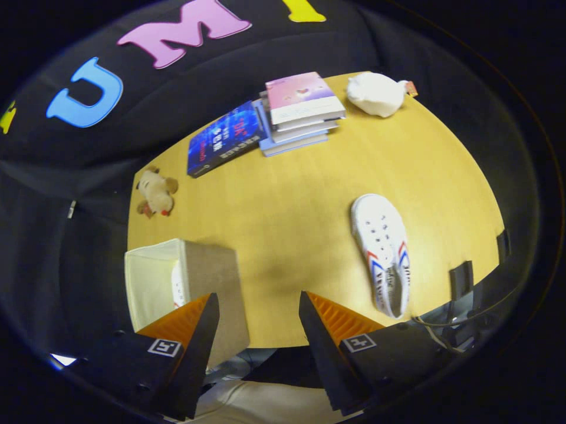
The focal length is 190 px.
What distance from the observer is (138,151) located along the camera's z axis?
66.4 cm

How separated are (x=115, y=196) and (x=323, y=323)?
1.281 m

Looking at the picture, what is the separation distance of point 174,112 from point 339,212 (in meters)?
0.709

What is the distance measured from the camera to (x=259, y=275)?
1.237ft

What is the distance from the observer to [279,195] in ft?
1.398

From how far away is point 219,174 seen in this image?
51.7 cm

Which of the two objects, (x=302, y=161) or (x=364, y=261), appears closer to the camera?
(x=364, y=261)

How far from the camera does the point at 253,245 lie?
1.333 ft

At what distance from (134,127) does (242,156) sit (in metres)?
0.527

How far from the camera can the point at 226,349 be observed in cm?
24.1

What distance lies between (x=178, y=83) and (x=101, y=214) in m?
0.936

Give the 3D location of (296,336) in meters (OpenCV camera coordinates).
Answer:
(0.037, 0.279, 0.305)

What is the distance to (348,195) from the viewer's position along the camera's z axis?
0.370 meters

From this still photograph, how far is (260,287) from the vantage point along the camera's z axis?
1.204 feet

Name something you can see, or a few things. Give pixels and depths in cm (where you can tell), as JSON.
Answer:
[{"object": "dark blue book", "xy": [224, 141], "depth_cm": 47.3}, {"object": "small tan plush toy", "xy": [157, 191], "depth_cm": 51.7}, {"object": "white shoe", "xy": [177, 285]}, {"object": "beige fabric storage box", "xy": [207, 276], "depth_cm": 28.4}, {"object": "yellow wooden desk", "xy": [301, 195], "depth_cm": 40.8}]

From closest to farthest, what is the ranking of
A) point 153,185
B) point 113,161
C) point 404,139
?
point 404,139
point 153,185
point 113,161

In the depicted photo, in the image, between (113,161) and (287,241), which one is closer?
(287,241)

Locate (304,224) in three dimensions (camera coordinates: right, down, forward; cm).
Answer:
(4.3, 2.9, 38.5)
